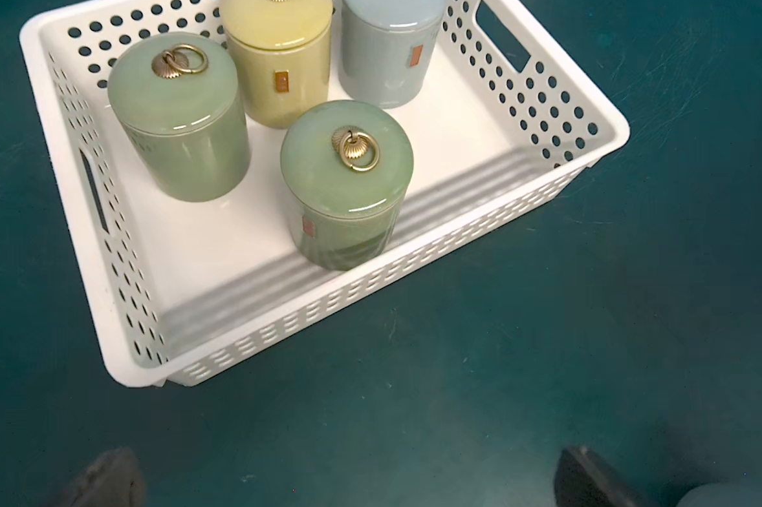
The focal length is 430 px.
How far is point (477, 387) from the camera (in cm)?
28.7
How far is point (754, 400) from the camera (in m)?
0.296
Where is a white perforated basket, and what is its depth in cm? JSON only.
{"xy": [610, 126], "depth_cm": 28.9}
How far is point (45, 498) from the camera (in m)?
0.244
